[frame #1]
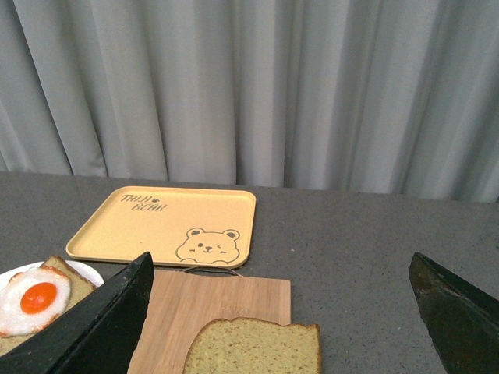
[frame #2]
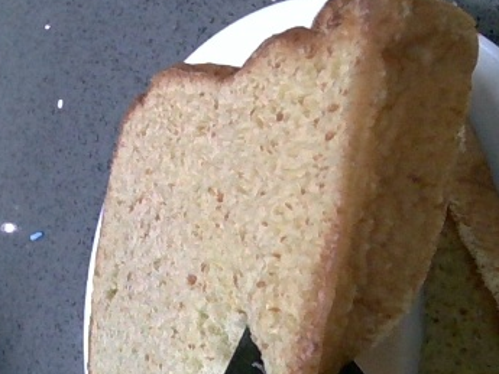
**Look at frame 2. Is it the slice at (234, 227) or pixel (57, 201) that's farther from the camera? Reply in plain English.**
It would be pixel (57, 201).

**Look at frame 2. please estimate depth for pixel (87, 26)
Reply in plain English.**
Around 0.353 m.

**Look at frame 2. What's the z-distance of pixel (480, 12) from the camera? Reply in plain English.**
Somewhere near 0.162 m.

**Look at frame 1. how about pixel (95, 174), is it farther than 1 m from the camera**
no

